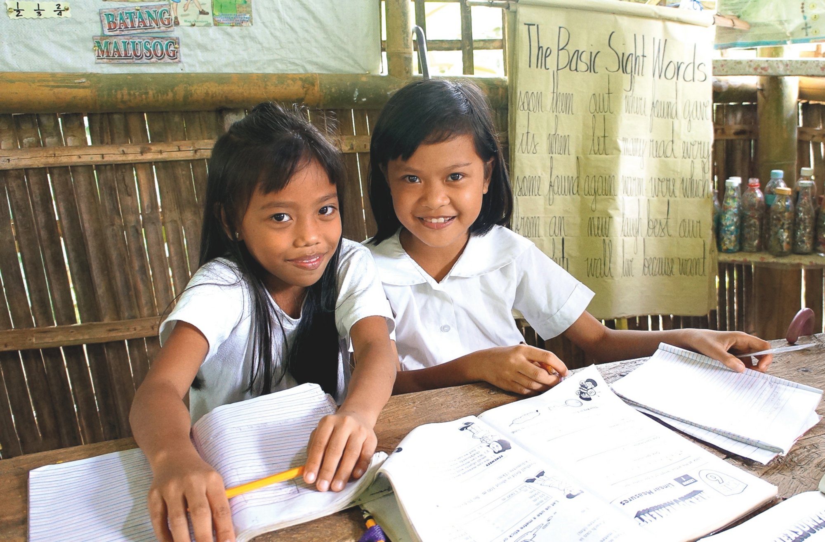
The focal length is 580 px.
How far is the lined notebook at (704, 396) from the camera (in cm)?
98.5
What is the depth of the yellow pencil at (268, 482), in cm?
74.1
